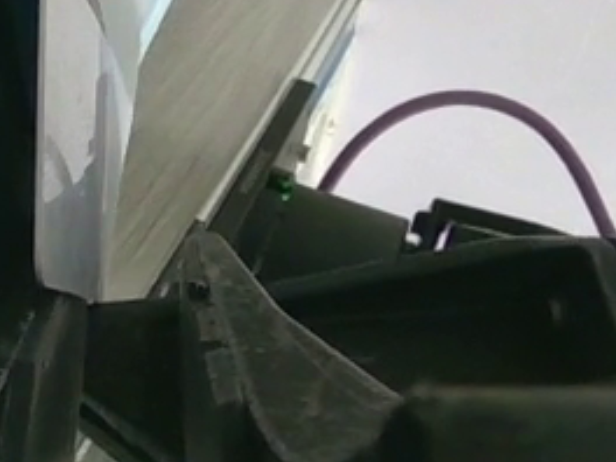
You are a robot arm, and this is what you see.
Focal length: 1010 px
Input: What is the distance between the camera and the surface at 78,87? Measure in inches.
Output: 4.6 inches
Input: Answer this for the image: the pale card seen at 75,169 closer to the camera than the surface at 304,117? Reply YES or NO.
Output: YES
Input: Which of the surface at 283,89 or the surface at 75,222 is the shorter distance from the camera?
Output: the surface at 75,222
